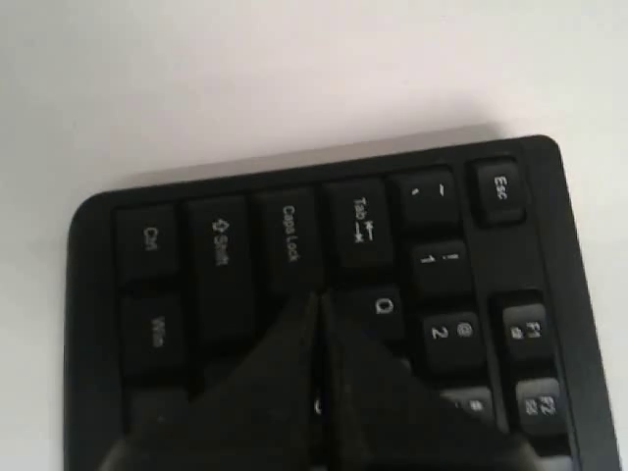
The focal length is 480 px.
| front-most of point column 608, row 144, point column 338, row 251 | point column 338, row 251 |
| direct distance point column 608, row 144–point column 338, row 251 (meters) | 0.09 |
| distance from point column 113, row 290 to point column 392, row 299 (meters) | 0.07 |
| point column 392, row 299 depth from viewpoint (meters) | 0.12 |
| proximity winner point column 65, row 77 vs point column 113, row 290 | point column 113, row 290 |
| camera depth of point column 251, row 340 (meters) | 0.12 |
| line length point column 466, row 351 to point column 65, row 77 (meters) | 0.14 |
